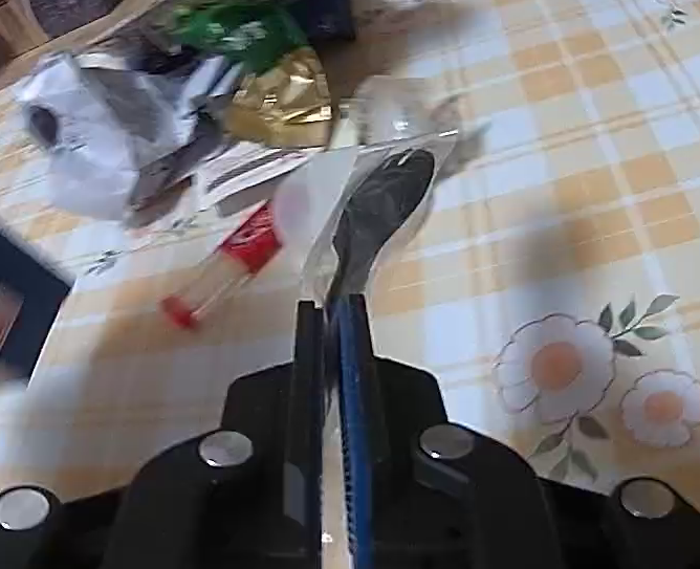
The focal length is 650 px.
### Camera distance of point [468, 37]?
34.3 cm

### Relative to the camera, is point [101, 481] farther off than point [670, 315]? Reply YES or NO.
YES

### Which is closer to the camera if you compare point [199, 77] and point [198, 396]?
point [198, 396]

### From this vantage point, how far off is point [533, 343]?
20.9 cm

